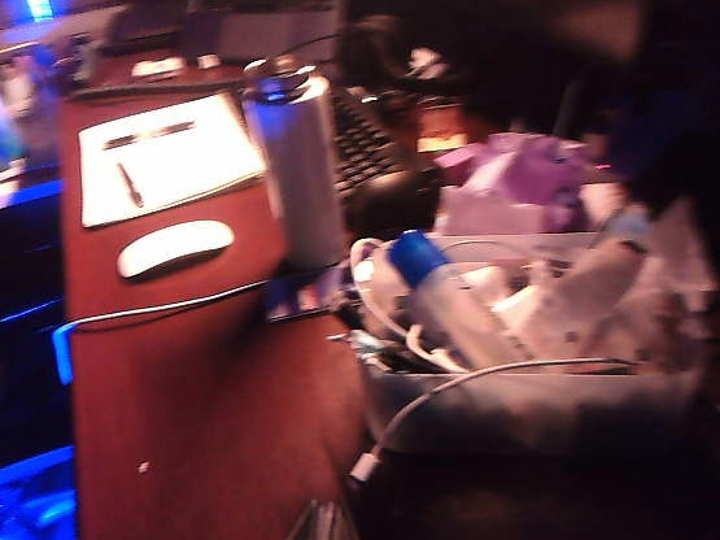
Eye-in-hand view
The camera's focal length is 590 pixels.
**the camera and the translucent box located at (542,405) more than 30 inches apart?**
No.

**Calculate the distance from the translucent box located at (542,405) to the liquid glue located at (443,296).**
9.9 centimeters.

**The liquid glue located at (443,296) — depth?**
41.7 centimeters.

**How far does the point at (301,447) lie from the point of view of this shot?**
43.8 centimeters.

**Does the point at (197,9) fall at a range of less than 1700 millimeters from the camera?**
Yes.

